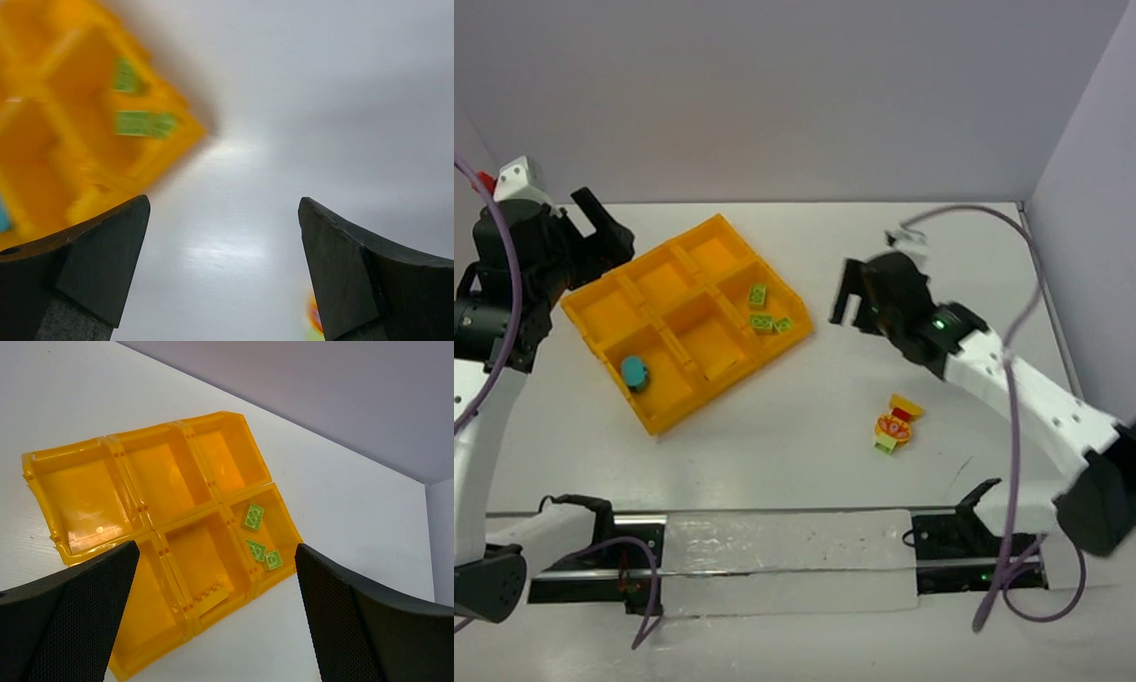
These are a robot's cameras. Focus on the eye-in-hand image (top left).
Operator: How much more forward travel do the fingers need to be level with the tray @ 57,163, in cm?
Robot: About 18.5 cm.
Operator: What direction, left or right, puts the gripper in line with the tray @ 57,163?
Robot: Should be left.
